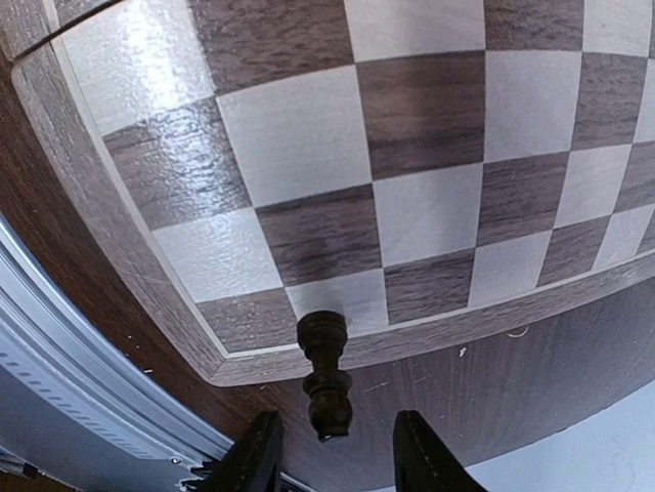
1. How far off is the spot at pixel <127, 456> from the spot at pixel <62, 402>?
A. 4.1 centimetres
B. 7.2 centimetres
C. 12.4 centimetres
C
2. I'd like to know how much farther the spot at pixel <117, 351> is than the spot at pixel <150, 98> from where the camera is.
A. 9.4 centimetres
B. 4.3 centimetres
C. 20.7 centimetres
D. 45.2 centimetres
A
3. How much distance separates the camera from the spot at pixel <62, 402>?
A. 19.3 centimetres
B. 11.2 centimetres
A
4. What's the depth to the spot at pixel <621, 173>?
A. 19.2 centimetres
B. 9.0 centimetres
B
5. What distance is there between the spot at pixel <131, 154> and the spot at pixel <150, 98> in cm?
1.5 centimetres.
6. Which one is more in the foreground, the spot at pixel <127, 456> or the spot at pixel <193, 204>?
A. the spot at pixel <193, 204>
B. the spot at pixel <127, 456>
A
7. i need the depth for the spot at pixel <131, 154>
A. 3.3 centimetres
B. 7.2 centimetres
B
